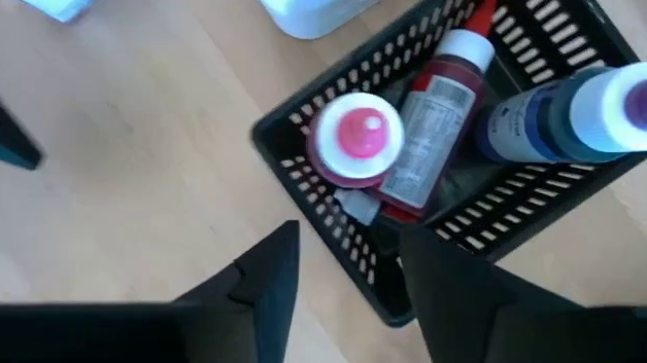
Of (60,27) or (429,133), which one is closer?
(429,133)

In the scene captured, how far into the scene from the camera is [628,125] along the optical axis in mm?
107

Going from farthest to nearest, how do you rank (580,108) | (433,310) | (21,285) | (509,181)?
(21,285), (509,181), (580,108), (433,310)

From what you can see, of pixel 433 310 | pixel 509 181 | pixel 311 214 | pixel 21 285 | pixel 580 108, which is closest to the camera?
pixel 433 310

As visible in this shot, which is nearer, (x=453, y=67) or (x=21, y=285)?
(x=453, y=67)

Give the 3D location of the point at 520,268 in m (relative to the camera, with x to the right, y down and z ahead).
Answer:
(0.119, 0.053, 0.202)

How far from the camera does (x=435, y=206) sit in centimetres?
20.0

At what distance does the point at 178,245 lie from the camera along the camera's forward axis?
209mm

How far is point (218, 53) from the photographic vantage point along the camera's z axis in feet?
0.669

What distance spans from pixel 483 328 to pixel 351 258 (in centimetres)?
9.2

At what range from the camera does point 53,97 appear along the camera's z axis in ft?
0.685

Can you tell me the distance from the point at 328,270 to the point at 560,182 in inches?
5.22

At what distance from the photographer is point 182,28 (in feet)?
0.670

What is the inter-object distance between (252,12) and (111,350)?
0.678 feet

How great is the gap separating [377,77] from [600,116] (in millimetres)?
98

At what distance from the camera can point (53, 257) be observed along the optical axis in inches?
8.38

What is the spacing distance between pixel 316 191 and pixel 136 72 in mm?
142

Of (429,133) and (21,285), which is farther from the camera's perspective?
(21,285)

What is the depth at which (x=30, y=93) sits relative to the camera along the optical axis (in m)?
0.209

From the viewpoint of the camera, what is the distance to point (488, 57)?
0.532 ft

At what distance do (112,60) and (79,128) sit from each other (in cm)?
4.8

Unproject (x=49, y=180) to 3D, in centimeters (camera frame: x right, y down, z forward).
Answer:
(-17.5, -0.1, 21.1)

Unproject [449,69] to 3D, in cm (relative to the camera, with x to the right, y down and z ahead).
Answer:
(6.0, -5.3, 15.8)
